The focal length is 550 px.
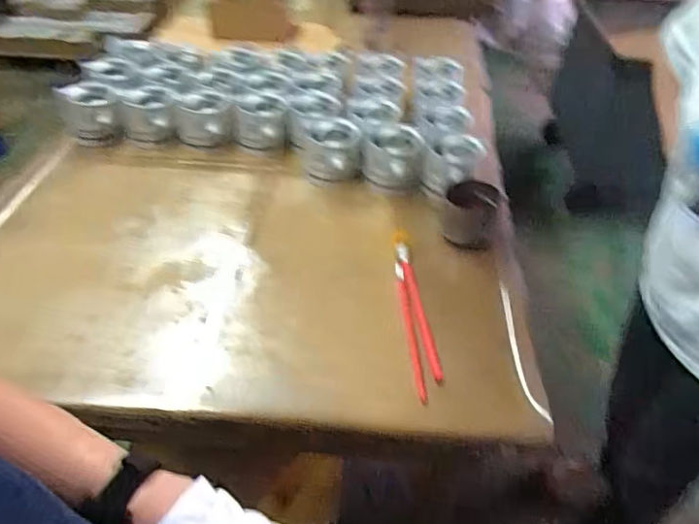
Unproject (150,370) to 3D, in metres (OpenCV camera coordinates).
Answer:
(-0.267, 0.146, 0.750)

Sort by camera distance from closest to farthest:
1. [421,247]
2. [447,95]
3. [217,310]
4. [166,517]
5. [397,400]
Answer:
[166,517]
[397,400]
[217,310]
[421,247]
[447,95]

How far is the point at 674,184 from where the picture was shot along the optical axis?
0.796m

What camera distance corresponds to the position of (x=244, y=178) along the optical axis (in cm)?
111.6

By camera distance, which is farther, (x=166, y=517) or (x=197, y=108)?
(x=197, y=108)

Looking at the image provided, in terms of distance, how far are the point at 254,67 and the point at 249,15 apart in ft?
1.904

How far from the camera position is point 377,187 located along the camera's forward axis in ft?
3.498

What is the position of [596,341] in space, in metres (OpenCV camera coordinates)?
(0.826, 0.264, 1.813)

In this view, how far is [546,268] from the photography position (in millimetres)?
2034

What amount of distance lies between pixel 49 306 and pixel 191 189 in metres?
0.358

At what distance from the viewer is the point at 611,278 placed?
1.922m

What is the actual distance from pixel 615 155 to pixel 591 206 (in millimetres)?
263

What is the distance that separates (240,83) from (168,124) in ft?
0.595

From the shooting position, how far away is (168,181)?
43.81 inches

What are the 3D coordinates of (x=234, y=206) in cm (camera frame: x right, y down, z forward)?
(-21.9, -10.7, 106.1)

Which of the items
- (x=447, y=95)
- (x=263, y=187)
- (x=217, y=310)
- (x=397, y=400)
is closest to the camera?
(x=397, y=400)

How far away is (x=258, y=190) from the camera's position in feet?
3.580

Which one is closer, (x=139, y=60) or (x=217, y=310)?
(x=217, y=310)

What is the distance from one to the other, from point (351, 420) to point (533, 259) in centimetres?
154.8

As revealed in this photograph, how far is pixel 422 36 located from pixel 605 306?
1093mm

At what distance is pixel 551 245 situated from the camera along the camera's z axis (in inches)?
82.55

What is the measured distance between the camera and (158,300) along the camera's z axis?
845 mm

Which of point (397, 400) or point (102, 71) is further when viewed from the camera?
point (102, 71)
